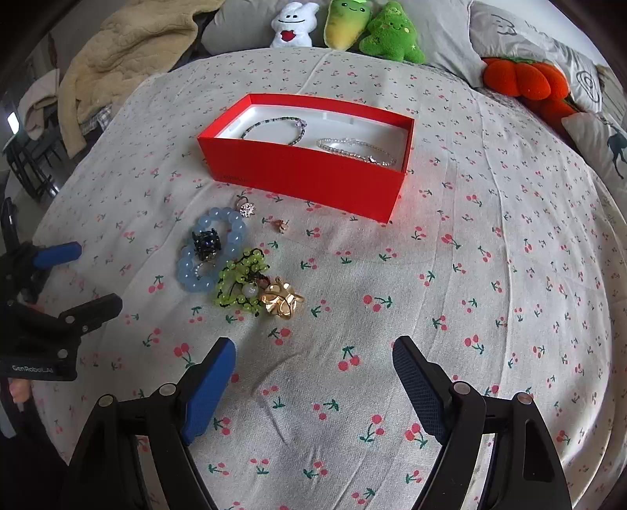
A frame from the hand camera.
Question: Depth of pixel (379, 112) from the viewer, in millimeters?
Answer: 182mm.

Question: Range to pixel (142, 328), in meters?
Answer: 0.14m.

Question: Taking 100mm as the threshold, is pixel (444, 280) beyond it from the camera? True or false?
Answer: True.

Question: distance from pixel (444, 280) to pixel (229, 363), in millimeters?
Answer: 151mm.

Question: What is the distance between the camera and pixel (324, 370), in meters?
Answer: 0.13m.

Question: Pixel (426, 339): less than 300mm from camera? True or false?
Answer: True.

